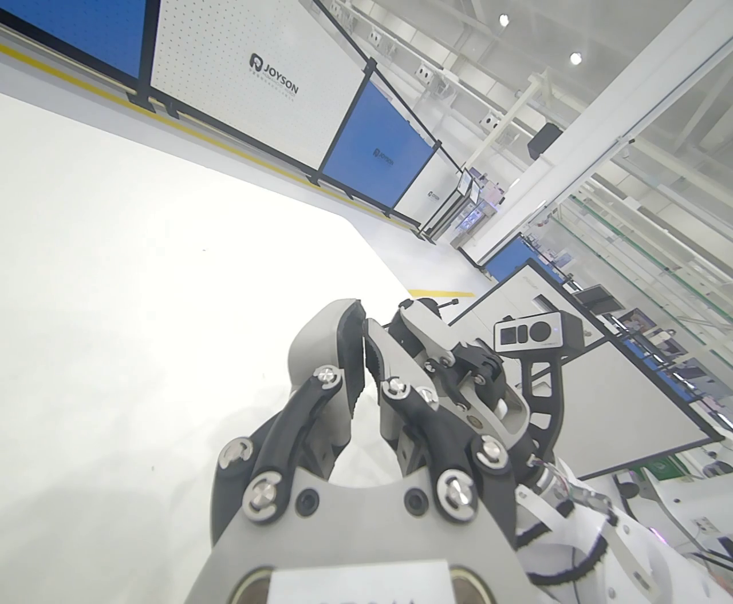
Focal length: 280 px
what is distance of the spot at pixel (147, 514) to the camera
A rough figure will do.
144 mm.
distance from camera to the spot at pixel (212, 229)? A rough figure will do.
330 mm.
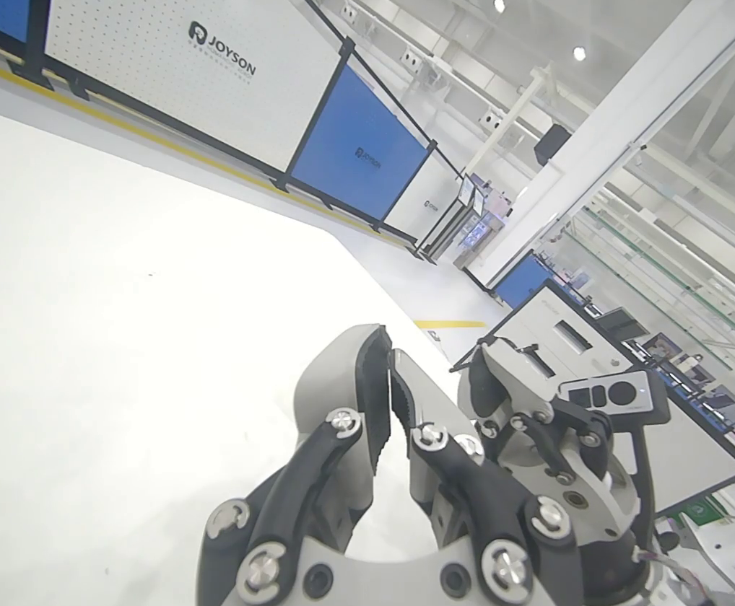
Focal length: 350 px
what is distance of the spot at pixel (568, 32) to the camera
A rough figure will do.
4179 mm.
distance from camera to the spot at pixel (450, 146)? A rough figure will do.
5139 mm.
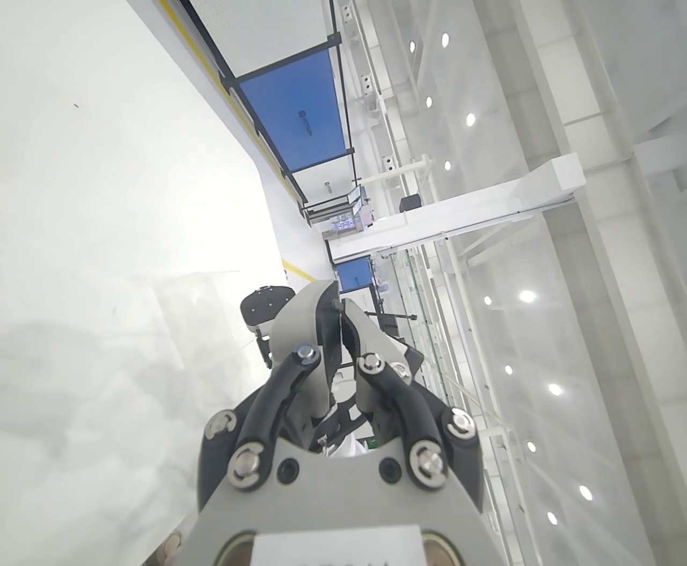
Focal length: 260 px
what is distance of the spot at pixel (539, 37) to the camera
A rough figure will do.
2275 mm.
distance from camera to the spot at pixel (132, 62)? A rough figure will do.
257 mm.
